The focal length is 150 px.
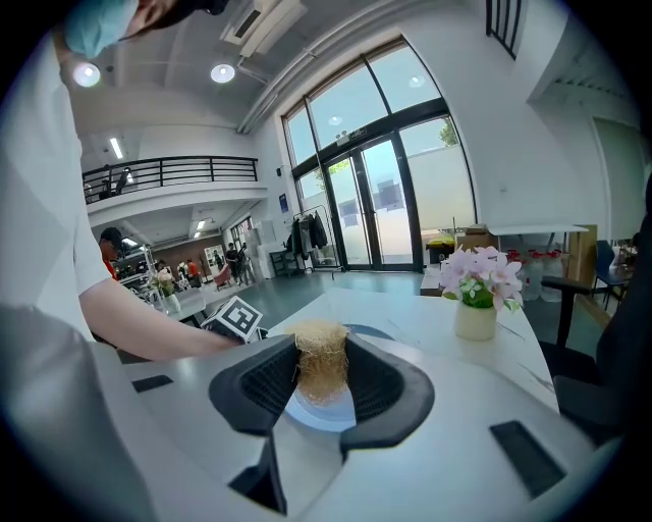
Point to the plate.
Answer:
(324,411)

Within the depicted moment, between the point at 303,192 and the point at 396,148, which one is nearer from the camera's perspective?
the point at 396,148

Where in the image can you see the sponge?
(320, 357)

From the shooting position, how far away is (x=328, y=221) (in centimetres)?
331.0

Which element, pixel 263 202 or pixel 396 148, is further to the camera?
pixel 263 202

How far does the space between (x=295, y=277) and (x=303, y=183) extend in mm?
2376

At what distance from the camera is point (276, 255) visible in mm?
4130

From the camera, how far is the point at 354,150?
2.537 metres

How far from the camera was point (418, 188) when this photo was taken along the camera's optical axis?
2078 mm

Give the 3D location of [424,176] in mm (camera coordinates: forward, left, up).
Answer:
(1967, -1571, 1257)

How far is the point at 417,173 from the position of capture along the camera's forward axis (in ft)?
6.632

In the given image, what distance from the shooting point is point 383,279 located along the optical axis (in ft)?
8.104

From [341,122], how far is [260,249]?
12.214ft

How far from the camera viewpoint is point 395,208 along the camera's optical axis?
240.4cm

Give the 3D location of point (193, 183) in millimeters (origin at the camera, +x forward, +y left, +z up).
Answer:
(2855, 3164, 1826)

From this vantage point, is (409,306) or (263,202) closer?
(409,306)

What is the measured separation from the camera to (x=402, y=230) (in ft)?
7.975

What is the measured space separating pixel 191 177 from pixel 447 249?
5.359 m

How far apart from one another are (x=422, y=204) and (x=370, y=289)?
5.178ft
